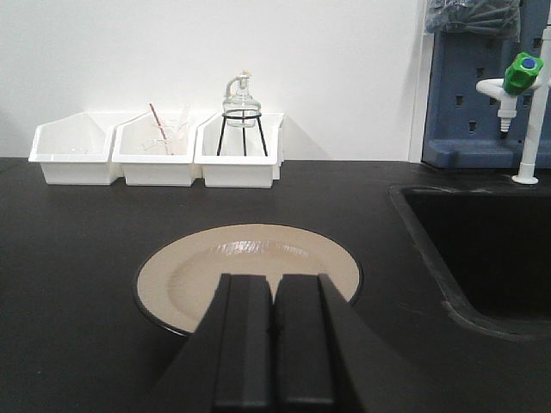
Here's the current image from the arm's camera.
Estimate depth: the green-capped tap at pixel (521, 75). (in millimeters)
593mm
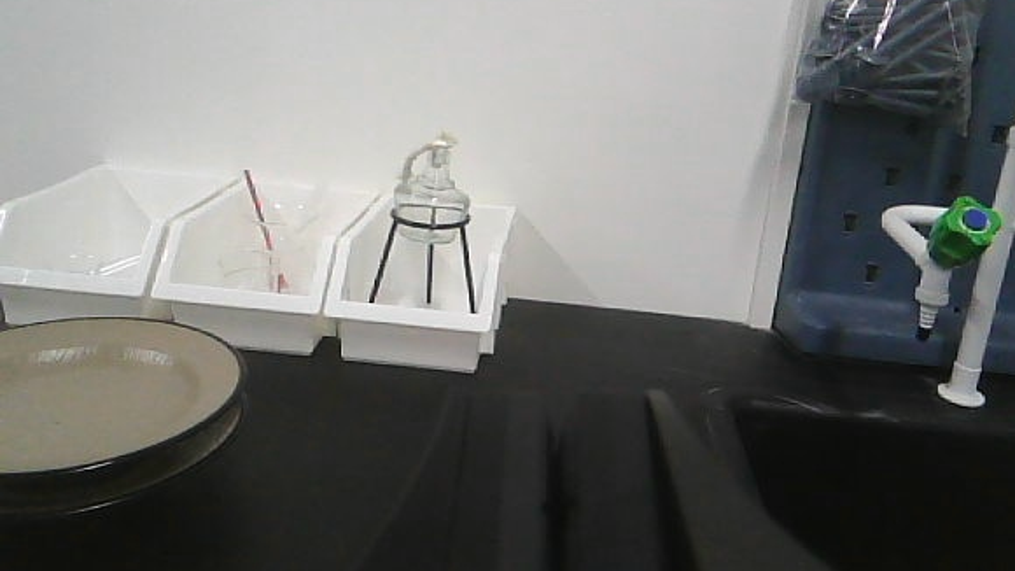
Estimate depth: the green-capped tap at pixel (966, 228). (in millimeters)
632mm
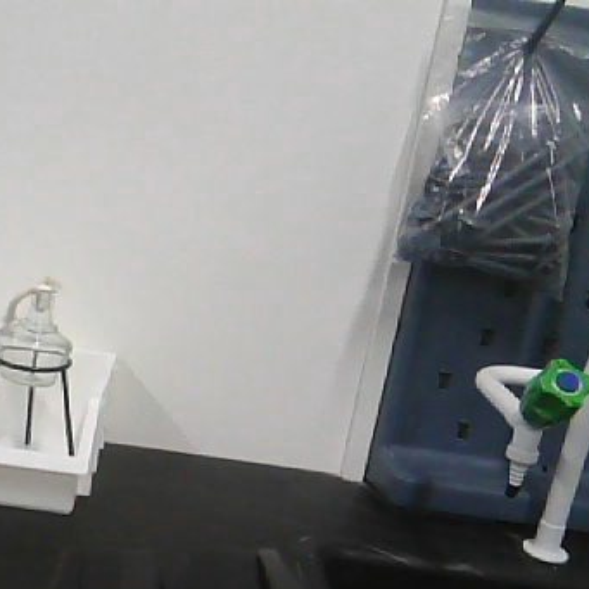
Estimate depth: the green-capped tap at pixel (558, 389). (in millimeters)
639mm
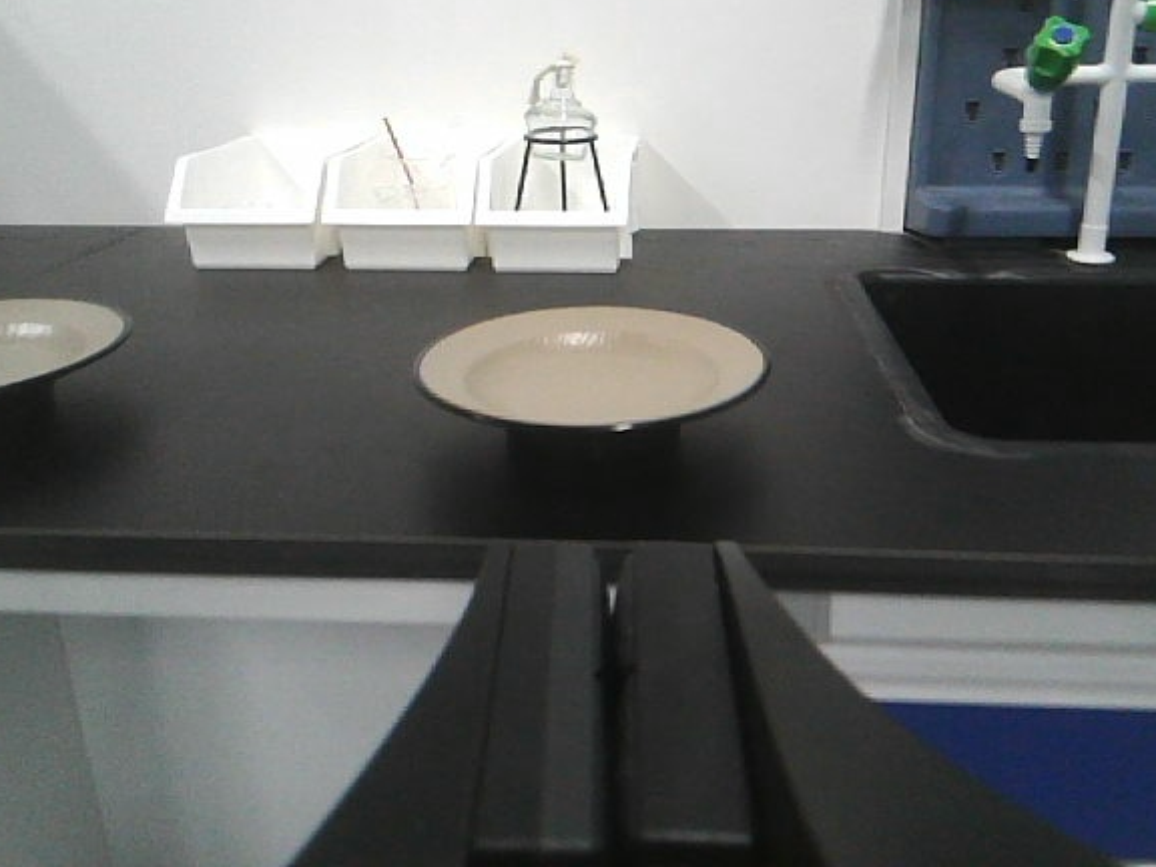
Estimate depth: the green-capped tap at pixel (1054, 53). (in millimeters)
785mm
